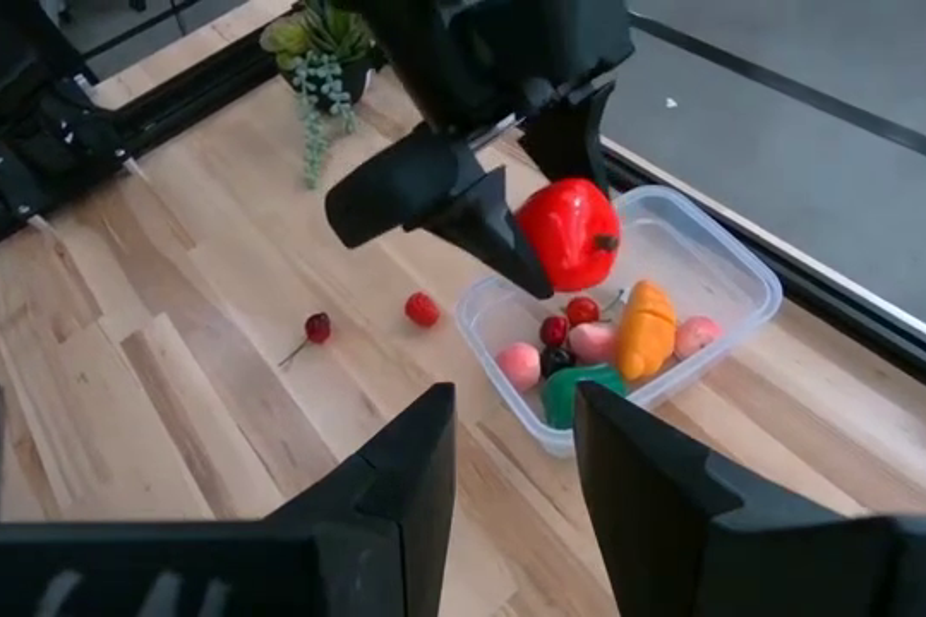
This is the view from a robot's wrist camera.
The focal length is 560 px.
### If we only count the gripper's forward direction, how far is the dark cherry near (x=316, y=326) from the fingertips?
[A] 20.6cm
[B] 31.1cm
B

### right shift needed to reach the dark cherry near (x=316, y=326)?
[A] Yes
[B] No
B

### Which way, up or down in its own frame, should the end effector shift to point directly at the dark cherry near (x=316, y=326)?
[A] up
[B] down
B

